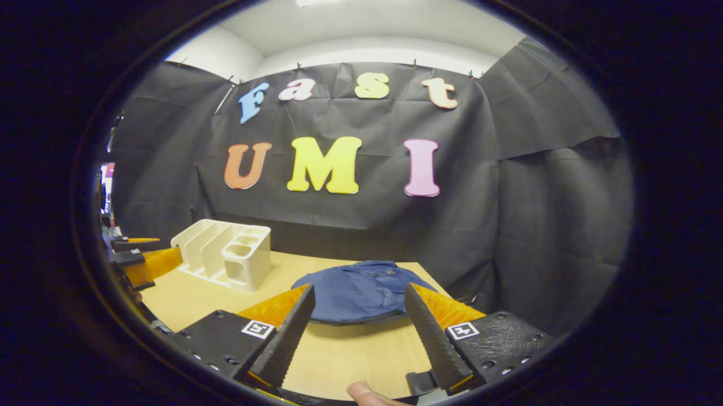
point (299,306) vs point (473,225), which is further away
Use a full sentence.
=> Between point (473,225) and point (299,306), the one that lies farther from the camera is point (473,225).
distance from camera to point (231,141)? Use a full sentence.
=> From the lens, point (231,141) is about 82.7 cm away.
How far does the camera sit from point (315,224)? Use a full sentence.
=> Point (315,224) lies at roughly 84.8 cm from the camera.
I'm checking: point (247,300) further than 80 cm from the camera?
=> No.
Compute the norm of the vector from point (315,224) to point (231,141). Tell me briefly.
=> Straight-line distance, point (315,224) to point (231,141): 79.0 cm.
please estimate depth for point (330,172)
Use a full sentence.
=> In this image, the depth of point (330,172) is roughly 84.4 cm.
